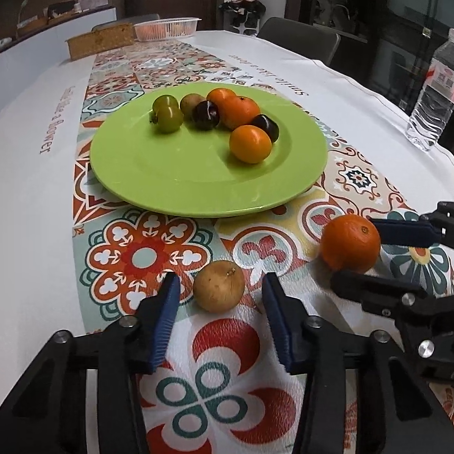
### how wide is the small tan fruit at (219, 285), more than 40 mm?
No

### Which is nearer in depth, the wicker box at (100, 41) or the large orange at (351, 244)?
The closer one is the large orange.

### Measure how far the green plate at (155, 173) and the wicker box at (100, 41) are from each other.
approx 825 mm

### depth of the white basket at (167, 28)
It's roughly 631 mm from the lens.

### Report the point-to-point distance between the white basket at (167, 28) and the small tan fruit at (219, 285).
That's roughly 922 mm.

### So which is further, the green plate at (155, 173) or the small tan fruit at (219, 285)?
My answer is the green plate.

